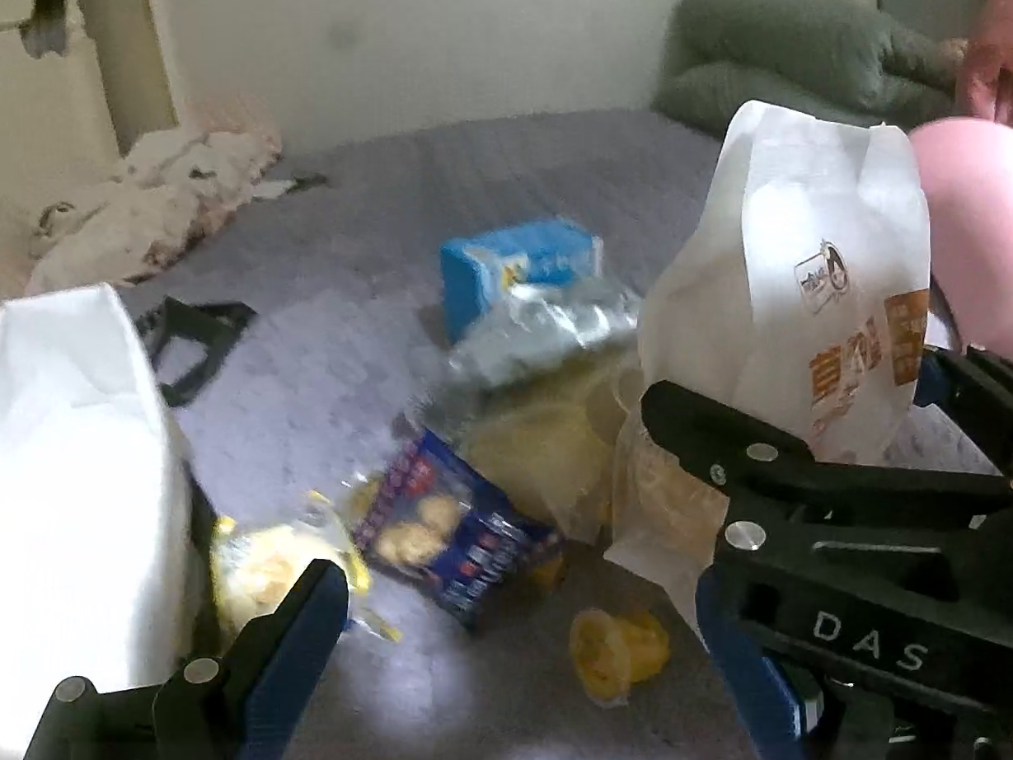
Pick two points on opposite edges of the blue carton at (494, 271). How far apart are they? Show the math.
Real size: about 11.3 cm
Opposite edges: (443, 296), (582, 229)
Size in the image = sqrt((582 - 443)^2 + (296 - 229)^2) = 154 px
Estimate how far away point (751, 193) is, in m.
0.109
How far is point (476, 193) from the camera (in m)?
0.643
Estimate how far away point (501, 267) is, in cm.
31.2
